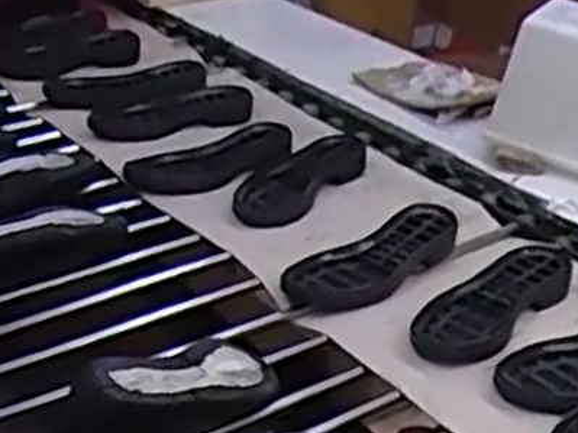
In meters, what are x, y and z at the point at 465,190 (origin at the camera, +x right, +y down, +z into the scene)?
(0.224, -0.031, 1.356)

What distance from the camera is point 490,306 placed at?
3.510 feet

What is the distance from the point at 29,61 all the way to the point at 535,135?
2.746 ft

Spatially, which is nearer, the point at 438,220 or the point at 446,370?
the point at 446,370

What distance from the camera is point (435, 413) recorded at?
942 mm

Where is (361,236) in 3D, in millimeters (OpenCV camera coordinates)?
(81, 24, 1180)

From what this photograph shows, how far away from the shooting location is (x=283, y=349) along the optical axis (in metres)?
1.012

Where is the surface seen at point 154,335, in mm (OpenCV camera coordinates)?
(-137, 121, 1035)

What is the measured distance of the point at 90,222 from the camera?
1118 mm

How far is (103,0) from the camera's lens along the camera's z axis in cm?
179.3

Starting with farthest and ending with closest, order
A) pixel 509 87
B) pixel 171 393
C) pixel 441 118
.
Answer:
pixel 441 118 > pixel 509 87 > pixel 171 393

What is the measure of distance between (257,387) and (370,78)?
77.7 cm

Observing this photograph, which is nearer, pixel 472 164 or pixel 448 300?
pixel 448 300

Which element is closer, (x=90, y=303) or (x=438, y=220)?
(x=90, y=303)

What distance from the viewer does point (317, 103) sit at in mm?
1554

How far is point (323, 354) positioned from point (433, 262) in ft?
0.679

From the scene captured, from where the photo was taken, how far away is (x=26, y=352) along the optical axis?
97.2 cm

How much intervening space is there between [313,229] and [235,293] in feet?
0.504

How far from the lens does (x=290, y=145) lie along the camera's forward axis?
4.395 ft

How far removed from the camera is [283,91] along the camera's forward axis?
159.5 cm

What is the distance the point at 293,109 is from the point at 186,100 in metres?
0.165

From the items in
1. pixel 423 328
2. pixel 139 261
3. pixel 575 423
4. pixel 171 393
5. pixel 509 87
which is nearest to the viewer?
pixel 171 393

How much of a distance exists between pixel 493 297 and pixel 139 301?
363mm
